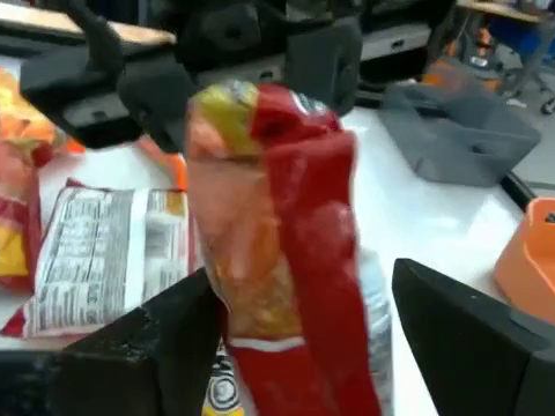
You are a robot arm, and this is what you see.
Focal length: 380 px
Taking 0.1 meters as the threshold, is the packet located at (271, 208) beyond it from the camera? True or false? False
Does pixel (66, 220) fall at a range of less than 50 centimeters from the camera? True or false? True
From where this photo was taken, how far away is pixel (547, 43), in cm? 293 centimeters
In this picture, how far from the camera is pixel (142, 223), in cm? 25 centimeters
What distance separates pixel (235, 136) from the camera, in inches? 3 inches
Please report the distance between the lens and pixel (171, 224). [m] 0.26 meters
